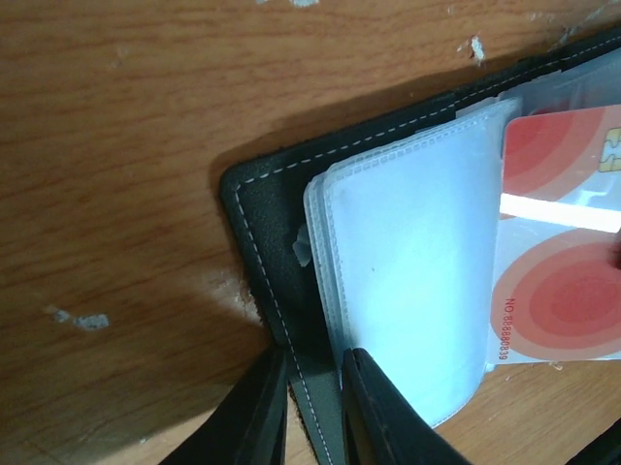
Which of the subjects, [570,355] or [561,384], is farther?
[561,384]

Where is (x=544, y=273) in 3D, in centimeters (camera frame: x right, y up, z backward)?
(6.9, -1.2, -10.9)

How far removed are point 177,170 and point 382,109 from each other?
4.7 cm

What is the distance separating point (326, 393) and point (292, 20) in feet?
0.295

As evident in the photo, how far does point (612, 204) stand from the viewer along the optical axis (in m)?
0.097

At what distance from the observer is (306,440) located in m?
0.111

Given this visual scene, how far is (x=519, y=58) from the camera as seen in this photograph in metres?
0.101

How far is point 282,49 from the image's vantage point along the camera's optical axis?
0.071 meters

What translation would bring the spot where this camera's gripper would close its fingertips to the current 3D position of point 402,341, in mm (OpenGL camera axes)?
(23, 7, -4)

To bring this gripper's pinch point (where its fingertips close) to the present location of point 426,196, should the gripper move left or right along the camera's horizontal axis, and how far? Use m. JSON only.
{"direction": "right", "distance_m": 0.025}

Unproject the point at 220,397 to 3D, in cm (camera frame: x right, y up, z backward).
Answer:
(-2.1, -4.0, -9.2)

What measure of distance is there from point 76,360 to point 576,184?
12.1 centimetres

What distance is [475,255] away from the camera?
0.100 m

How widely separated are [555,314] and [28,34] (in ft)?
0.466

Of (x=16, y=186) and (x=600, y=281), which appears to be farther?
(x=600, y=281)

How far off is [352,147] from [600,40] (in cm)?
9.0

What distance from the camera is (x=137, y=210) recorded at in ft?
0.226

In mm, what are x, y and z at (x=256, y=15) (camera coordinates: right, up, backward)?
(-9, 39, -67)

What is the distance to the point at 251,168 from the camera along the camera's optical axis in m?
0.074

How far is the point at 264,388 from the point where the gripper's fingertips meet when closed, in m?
0.026

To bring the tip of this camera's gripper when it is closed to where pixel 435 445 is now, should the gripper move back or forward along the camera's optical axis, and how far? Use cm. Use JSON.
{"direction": "back", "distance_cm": 4.2}

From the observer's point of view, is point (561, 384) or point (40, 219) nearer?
point (40, 219)

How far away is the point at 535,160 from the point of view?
0.306 ft

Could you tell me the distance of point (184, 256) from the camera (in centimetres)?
7.6

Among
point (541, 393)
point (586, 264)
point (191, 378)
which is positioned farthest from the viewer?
point (541, 393)

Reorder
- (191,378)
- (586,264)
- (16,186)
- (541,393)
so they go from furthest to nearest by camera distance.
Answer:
(541,393), (586,264), (191,378), (16,186)

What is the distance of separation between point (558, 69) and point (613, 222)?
0.044m
